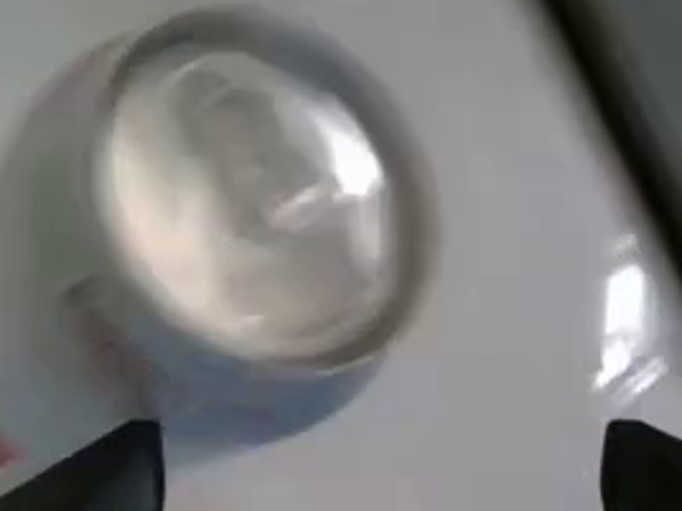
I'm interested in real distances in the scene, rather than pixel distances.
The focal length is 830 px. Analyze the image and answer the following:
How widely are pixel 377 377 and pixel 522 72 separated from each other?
0.17 meters

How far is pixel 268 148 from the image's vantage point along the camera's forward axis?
117mm

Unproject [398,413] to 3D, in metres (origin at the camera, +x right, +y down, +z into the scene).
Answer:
(0.018, 0.051, 0.263)

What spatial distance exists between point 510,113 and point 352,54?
78 millimetres

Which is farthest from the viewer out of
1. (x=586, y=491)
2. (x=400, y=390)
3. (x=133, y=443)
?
(x=586, y=491)

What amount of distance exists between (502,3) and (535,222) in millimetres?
104

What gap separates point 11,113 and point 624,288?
24.8cm

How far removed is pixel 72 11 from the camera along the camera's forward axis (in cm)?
25.1

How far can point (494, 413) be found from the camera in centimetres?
28.7

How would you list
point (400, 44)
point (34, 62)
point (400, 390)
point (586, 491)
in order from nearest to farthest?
point (34, 62) < point (400, 390) < point (586, 491) < point (400, 44)

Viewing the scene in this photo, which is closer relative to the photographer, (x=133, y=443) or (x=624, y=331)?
(x=133, y=443)

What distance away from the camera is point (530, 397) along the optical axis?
299mm

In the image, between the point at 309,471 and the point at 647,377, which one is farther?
the point at 647,377

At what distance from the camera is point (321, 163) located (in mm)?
119

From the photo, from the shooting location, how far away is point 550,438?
0.30 m

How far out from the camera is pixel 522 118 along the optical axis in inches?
13.91

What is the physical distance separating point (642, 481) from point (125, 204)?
0.240 feet

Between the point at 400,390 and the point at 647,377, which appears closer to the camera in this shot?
the point at 400,390

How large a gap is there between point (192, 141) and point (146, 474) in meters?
0.05

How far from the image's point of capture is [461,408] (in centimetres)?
27.9

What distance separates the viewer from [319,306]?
113 mm

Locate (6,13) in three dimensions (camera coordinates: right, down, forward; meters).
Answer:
(-0.095, -0.068, 0.238)

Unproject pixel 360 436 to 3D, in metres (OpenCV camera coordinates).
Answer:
(0.006, 0.056, 0.252)
